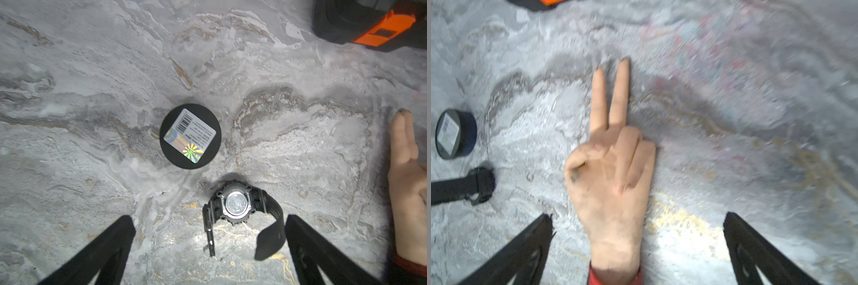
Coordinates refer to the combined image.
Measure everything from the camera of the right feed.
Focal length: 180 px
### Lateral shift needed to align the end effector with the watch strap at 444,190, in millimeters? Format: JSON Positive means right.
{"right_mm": -261}

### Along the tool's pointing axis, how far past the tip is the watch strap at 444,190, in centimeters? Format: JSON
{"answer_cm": 10.7}

